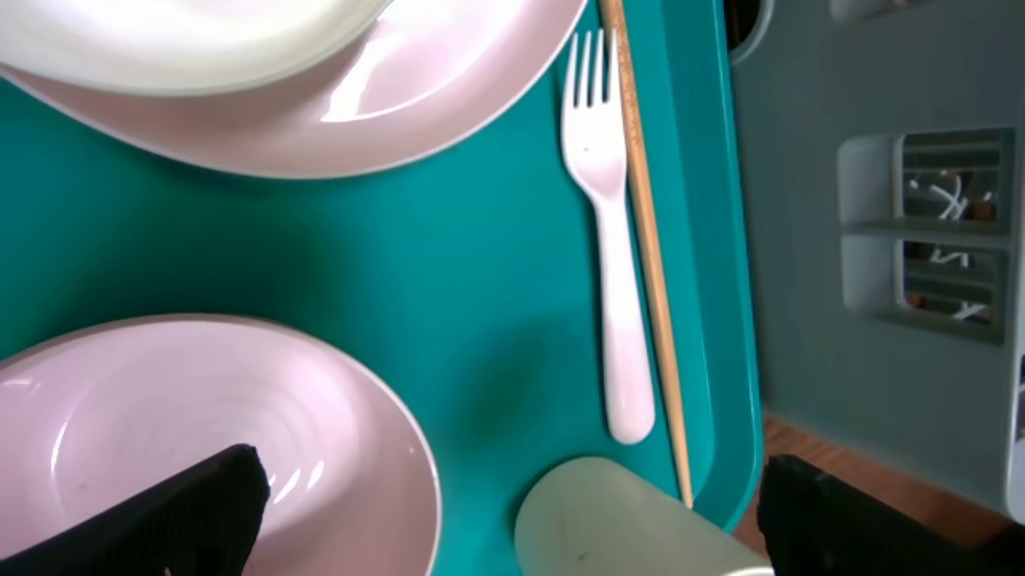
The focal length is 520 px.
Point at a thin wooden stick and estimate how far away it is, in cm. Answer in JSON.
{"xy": [675, 413], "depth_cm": 22.9}
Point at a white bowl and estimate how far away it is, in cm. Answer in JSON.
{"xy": [168, 47], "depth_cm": 13.5}
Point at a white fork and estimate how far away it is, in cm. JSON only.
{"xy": [593, 114], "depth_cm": 18.4}
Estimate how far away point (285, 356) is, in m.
0.16
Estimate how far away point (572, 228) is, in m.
0.20
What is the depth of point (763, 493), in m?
0.10
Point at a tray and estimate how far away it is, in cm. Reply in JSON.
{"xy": [425, 261], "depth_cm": 17.9}
